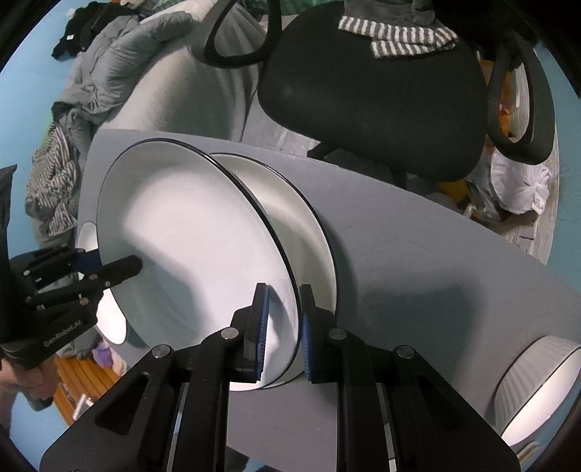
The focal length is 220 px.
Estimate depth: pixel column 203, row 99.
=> Depth: 67.4 centimetres.
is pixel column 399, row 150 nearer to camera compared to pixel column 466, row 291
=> no
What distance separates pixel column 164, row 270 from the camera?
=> Around 15.6 centimetres.
